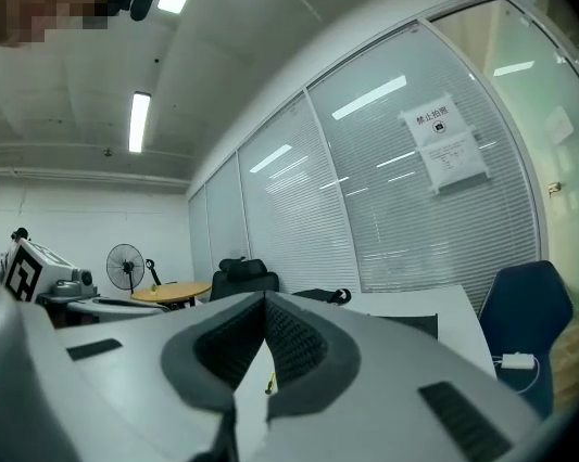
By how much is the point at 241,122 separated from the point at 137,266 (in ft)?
9.333

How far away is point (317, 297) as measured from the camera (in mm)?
961

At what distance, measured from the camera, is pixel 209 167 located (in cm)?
233.8

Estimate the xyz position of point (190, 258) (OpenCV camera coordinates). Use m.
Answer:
(-2.080, 0.633, 3.107)

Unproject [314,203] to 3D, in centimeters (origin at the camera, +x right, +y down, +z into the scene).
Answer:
(18.3, -19.9, 118.0)

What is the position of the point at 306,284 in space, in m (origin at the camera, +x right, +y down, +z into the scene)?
(0.139, 0.417, 1.265)

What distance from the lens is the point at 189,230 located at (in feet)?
10.299

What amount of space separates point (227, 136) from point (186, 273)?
2.807 meters

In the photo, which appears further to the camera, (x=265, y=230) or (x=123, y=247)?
(x=123, y=247)

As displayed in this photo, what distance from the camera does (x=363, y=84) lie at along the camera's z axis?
0.824 m

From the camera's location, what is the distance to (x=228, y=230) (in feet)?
6.551

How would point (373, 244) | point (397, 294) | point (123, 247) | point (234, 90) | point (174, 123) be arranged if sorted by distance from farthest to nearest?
1. point (174, 123)
2. point (123, 247)
3. point (234, 90)
4. point (373, 244)
5. point (397, 294)

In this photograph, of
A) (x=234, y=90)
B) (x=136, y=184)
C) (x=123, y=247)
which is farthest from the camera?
(x=136, y=184)

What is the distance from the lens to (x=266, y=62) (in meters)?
1.323

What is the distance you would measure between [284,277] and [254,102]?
6.268 ft

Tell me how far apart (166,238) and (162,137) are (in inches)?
82.82

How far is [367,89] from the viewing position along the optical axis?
2.679 ft

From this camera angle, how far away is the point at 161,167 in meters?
2.739

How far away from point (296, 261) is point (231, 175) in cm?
136.2

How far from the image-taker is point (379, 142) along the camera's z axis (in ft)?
2.782

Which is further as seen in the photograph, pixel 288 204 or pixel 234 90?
pixel 234 90

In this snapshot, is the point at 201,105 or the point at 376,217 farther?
the point at 201,105

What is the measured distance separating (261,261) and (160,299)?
3.474 feet
